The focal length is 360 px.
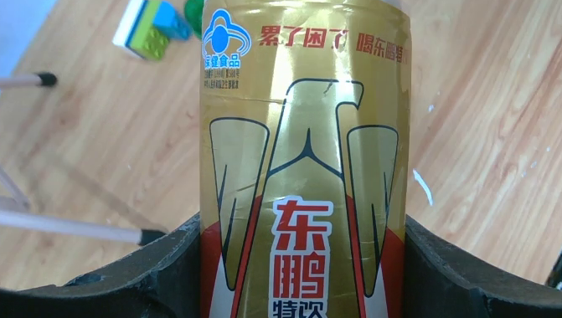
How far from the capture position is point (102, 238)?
13.78 inches

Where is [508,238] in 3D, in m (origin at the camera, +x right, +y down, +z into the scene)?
(0.177, 0.062, 0.266)

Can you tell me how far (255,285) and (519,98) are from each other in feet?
0.977

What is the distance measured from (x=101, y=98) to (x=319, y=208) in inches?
18.24

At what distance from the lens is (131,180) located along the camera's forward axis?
16.72 inches

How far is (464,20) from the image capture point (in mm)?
323

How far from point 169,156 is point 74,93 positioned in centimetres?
19.3

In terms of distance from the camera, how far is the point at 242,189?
9.2 cm

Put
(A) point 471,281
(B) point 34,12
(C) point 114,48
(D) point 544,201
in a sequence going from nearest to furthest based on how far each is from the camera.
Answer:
(A) point 471,281, (D) point 544,201, (C) point 114,48, (B) point 34,12

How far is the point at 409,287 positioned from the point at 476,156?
0.755 ft

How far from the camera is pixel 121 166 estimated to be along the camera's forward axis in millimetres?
435

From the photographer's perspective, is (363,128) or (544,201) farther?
(544,201)

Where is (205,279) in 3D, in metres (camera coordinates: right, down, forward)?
(-0.021, 0.033, 0.100)

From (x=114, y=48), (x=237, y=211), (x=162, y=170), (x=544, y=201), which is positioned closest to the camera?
(x=237, y=211)

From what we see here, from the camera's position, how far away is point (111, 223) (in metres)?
0.420

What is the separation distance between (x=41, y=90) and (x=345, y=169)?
568mm

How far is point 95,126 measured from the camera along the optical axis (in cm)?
47.0

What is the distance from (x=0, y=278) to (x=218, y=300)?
0.507 m

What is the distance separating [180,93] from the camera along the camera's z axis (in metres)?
0.429

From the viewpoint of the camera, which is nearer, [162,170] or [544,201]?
[544,201]

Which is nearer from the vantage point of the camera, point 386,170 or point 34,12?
point 386,170

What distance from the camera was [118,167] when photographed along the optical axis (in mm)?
437

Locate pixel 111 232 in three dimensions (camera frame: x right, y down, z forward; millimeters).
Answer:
(-160, 70, 353)
